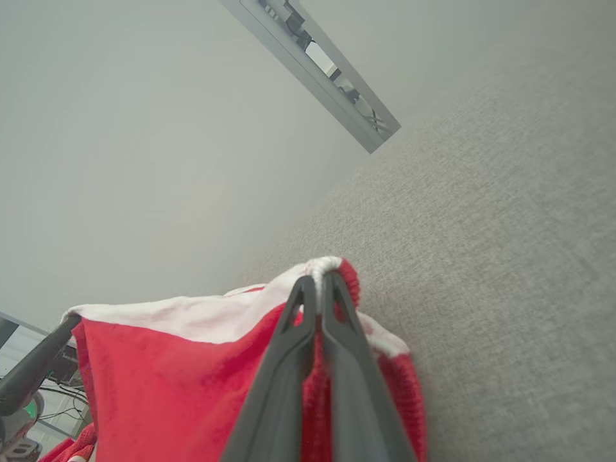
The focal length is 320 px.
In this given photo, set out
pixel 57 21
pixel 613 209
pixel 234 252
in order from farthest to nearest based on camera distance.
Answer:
pixel 234 252, pixel 57 21, pixel 613 209

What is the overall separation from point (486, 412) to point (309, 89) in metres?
0.531

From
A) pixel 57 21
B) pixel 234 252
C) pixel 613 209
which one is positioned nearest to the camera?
pixel 613 209

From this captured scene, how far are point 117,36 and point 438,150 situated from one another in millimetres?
533

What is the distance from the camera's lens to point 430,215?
0.518ft

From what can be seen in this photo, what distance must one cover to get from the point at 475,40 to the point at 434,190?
45.0cm

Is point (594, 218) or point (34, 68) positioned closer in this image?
point (594, 218)

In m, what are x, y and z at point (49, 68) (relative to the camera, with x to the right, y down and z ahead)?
(-0.416, -0.261, 0.518)

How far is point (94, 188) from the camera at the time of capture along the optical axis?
2.088ft

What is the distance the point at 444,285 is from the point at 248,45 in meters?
0.503

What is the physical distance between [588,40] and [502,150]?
0.243ft

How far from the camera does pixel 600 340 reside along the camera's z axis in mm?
74

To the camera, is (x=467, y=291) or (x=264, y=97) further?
(x=264, y=97)

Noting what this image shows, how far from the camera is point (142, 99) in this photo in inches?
21.39

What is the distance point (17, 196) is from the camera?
2.117ft

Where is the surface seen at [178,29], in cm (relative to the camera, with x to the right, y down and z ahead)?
(-19.3, -29.8, 48.9)

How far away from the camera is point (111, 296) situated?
795 mm

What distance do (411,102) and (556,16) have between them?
14.08 inches

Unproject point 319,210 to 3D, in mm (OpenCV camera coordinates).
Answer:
(10, -18, 298)

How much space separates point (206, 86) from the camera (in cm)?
53.2

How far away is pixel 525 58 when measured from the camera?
0.629ft

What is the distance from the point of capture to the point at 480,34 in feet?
1.572
